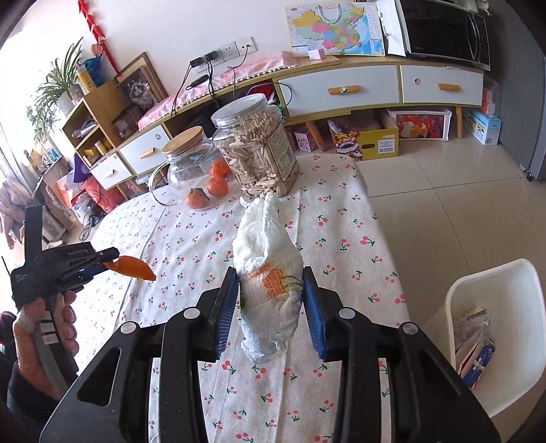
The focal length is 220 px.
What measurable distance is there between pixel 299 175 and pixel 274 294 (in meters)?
0.29

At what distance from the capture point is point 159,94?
3.109 feet

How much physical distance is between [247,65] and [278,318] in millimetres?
940

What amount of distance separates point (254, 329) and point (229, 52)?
3.764 feet

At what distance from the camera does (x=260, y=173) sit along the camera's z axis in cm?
32.7

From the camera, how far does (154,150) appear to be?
937 millimetres

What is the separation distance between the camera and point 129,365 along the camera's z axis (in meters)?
0.04

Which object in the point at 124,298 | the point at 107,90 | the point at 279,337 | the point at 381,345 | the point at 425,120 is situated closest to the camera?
the point at 381,345

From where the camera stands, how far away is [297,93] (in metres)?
0.71

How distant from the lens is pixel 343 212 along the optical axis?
11.40 inches

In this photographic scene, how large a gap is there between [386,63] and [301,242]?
0.78 meters

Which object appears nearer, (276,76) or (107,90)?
(276,76)

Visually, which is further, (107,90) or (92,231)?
(92,231)

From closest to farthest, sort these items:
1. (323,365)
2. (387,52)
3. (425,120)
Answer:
(323,365) → (387,52) → (425,120)

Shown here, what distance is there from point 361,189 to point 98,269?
0.41m

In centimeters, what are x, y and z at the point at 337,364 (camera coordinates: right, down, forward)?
(6.2, 13.7, 16.6)

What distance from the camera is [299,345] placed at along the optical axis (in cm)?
19.0

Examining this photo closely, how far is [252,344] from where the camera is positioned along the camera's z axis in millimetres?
101

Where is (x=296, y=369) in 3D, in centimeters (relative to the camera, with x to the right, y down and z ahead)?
(2.3, 14.4, 17.4)

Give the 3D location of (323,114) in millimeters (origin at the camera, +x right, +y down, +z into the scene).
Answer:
(201, -425, 765)

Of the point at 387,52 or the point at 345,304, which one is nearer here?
the point at 345,304

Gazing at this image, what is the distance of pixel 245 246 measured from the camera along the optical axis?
115mm

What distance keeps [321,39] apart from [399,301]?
997mm
